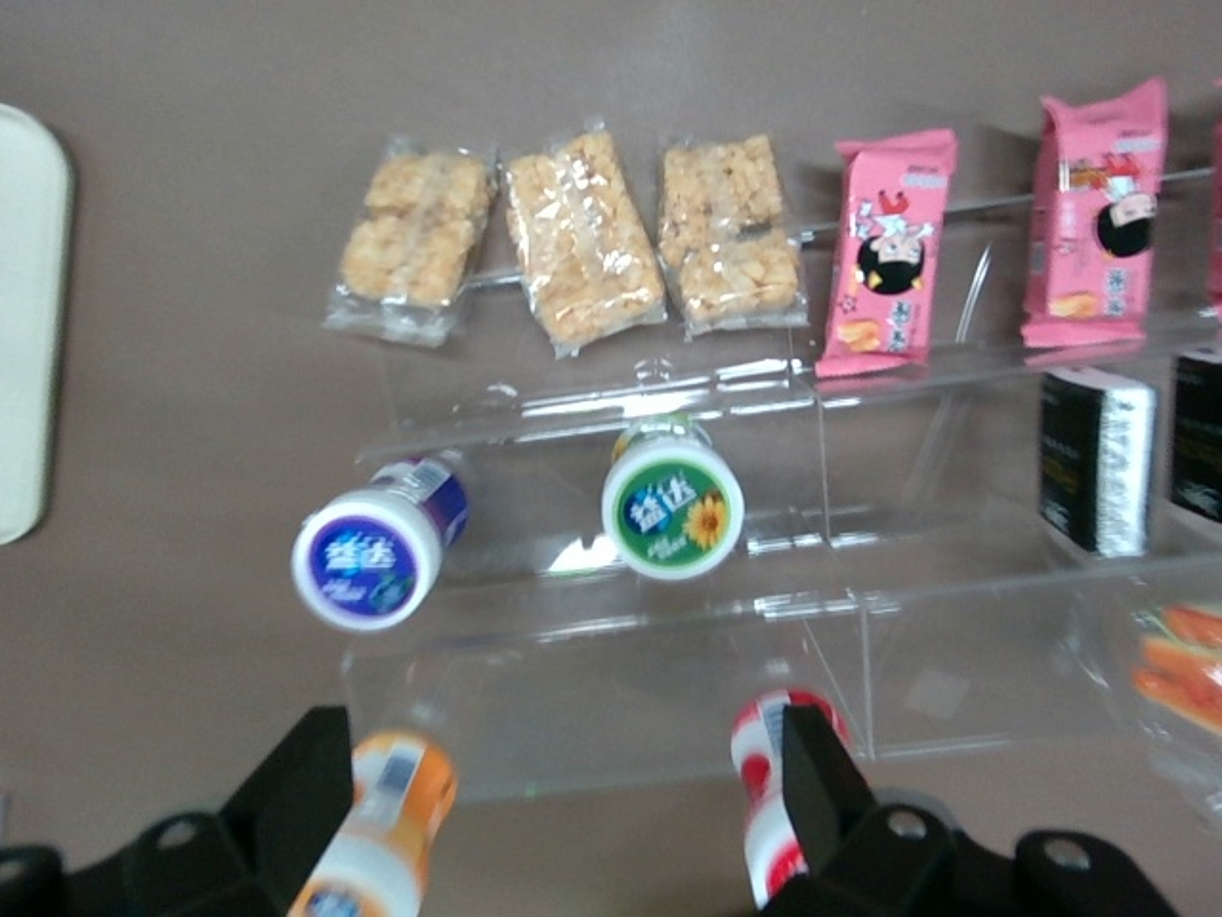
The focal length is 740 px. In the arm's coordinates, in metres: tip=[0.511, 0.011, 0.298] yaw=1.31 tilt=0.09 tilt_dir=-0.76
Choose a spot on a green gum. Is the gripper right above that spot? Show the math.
Green gum: pixel (673, 505)
Spot straight below the gripper: (610, 525)
Error right in the picture ≈ 0.025 m
Error up in the picture ≈ 0.008 m
Picture right, in the arm's axes = (cos(yaw), sin(yaw)) = (cos(1.31), sin(1.31)) = (0.258, 0.966)
Picture up, in the arm's axes = (-sin(yaw), cos(yaw)) = (-0.966, 0.258)
Move = error right * picture right + error up * picture up = 0.025 * (0.258, 0.966) + 0.008 * (-0.966, 0.258) = (-0.001, 0.026) m
New position = tip + move = (0.511, 0.011) + (-0.001, 0.026) = (0.510, 0.037) m
Distance to move = sqrt((-0.001)^2 + 0.026^2) = 0.026 m
Lined up (within 0.02 m)? 0.026 >= 0.02, so no
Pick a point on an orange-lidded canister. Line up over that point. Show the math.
Orange-lidded canister: pixel (384, 831)
Spot straight below the gripper: (610, 525)
Error right in the picture ≈ -0.085 m
Error up in the picture ≈ -0.105 m
Picture right, in the arm's axes = (cos(yaw), sin(yaw)) = (cos(1.31), sin(1.31)) = (0.258, 0.966)
Picture up, in the arm's axes = (-sin(yaw), cos(yaw)) = (-0.966, 0.258)
Move = error right * picture right + error up * picture up = -0.085 * (0.258, 0.966) + (-0.105) * (-0.966, 0.258) = (0.079, -0.109) m
New position = tip + move = (0.511, 0.011) + (0.079, -0.109) = (0.590, -0.098) m
Distance to move = sqrt(0.079^2 + (-0.109)^2) = 0.135 m
Lined up before the move (within 0.02 m)? 0.135 >= 0.02, so no
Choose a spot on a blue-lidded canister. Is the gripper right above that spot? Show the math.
Blue-lidded canister: pixel (373, 554)
Spot straight below the gripper: (610, 525)
Error right in the picture ≈ -0.093 m
Error up in the picture ≈ -0.010 m
Picture right, in the arm's axes = (cos(yaw), sin(yaw)) = (cos(1.31), sin(1.31)) = (0.258, 0.966)
Picture up, in the arm's axes = (-sin(yaw), cos(yaw)) = (-0.966, 0.258)
Move = error right * picture right + error up * picture up = -0.093 * (0.258, 0.966) + (-0.010) * (-0.966, 0.258) = (-0.014, -0.092) m
New position = tip + move = (0.511, 0.011) + (-0.014, -0.092) = (0.497, -0.081) m
Distance to move = sqrt((-0.014)^2 + (-0.092)^2) = 0.093 m
Lined up (within 0.02 m)? 0.093 >= 0.02, so no
